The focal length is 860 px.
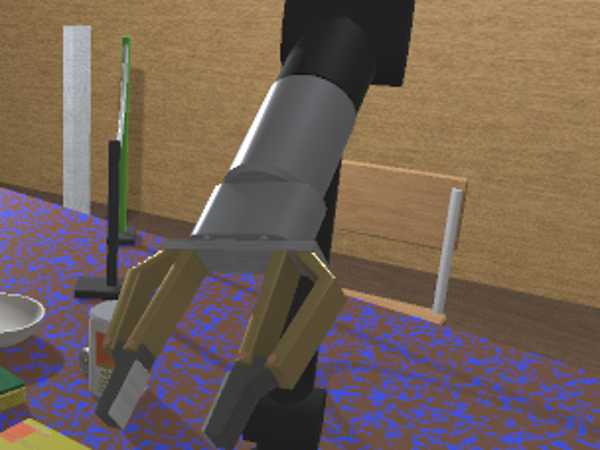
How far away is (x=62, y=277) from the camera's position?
1.410 metres

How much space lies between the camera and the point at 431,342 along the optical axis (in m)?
1.312

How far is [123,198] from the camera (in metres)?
1.596

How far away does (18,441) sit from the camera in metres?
0.894

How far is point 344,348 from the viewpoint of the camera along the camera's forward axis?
1.260m
